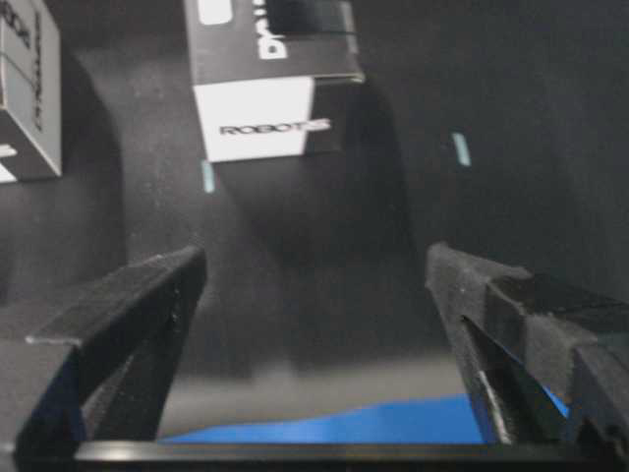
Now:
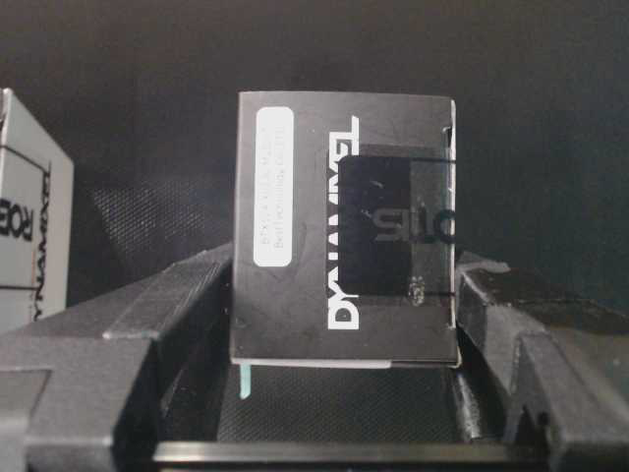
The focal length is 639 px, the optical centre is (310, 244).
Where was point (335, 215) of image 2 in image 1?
out of view
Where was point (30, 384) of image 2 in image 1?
out of view
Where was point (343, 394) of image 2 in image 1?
[289, 184]
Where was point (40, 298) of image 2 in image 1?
[39, 101]
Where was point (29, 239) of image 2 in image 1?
[28, 46]
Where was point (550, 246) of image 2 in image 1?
[446, 64]
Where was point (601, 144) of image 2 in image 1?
out of view
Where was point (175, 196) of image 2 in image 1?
[141, 49]
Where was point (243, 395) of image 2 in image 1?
[208, 190]
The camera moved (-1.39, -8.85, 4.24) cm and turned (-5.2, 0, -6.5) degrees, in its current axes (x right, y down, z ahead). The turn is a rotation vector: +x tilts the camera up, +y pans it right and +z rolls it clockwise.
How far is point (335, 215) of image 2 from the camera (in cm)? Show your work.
Same point in image 1: out of view, so can't triangulate
Depth: about 13.1 cm
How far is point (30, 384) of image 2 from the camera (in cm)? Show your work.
Same point in image 1: out of view, so can't triangulate
Depth: about 7.5 cm
